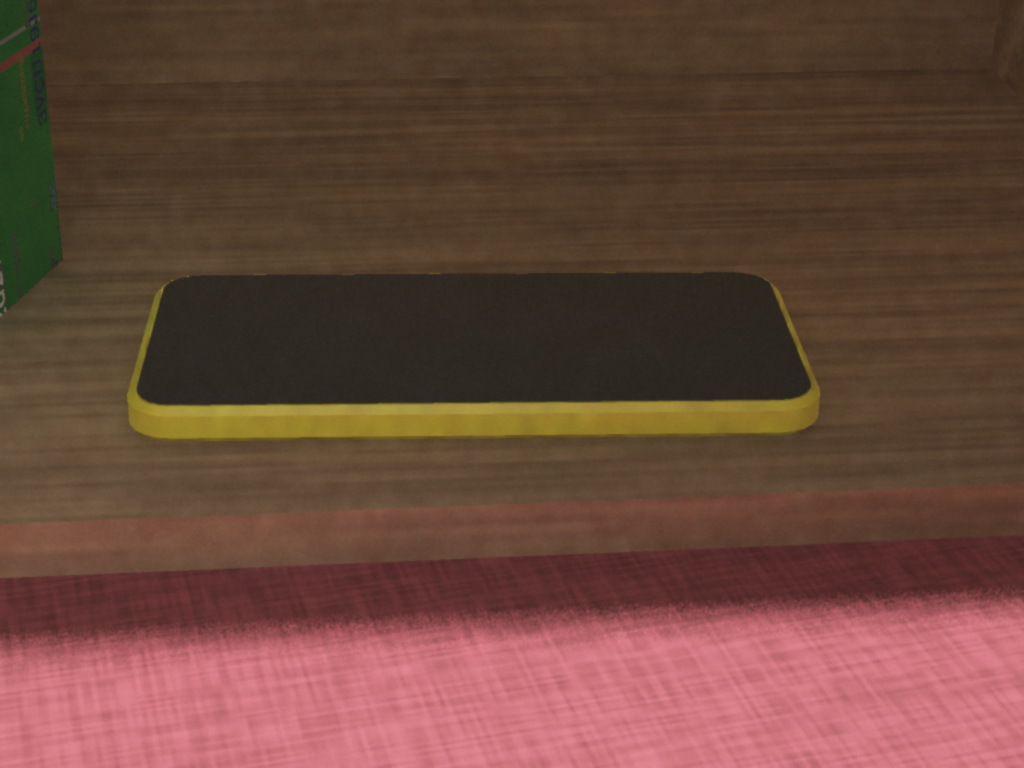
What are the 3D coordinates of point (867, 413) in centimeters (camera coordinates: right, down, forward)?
(7.6, 0.6, 41.8)

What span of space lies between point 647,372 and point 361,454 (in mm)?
64

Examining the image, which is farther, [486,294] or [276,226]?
[276,226]

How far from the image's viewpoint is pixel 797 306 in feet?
1.530

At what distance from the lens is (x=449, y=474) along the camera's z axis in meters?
0.391

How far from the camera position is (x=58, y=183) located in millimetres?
531

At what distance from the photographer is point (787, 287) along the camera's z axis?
476mm

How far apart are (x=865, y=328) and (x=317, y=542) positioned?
0.485ft

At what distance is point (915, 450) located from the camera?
403mm

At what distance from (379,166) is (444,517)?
0.617ft

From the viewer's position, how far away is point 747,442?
0.405m

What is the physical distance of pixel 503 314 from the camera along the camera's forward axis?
17.33 inches

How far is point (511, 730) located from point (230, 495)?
0.081 m

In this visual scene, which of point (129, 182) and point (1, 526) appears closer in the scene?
point (1, 526)

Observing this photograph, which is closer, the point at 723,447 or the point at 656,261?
the point at 723,447

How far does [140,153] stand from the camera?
55.3cm

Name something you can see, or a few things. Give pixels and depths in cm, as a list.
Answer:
- phone [470, 357]: 42.0 cm

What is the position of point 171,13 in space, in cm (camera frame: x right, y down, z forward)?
(-10.4, -11.3, 60.0)
